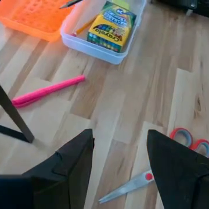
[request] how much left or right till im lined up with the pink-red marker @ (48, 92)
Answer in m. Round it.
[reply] Left by 0.11m
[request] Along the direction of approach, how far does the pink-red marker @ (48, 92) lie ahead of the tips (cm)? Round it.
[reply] Around 22cm
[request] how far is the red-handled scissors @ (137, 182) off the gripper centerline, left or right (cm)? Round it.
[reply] Right by 4cm
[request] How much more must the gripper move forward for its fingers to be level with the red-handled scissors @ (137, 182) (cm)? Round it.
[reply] Around 13cm
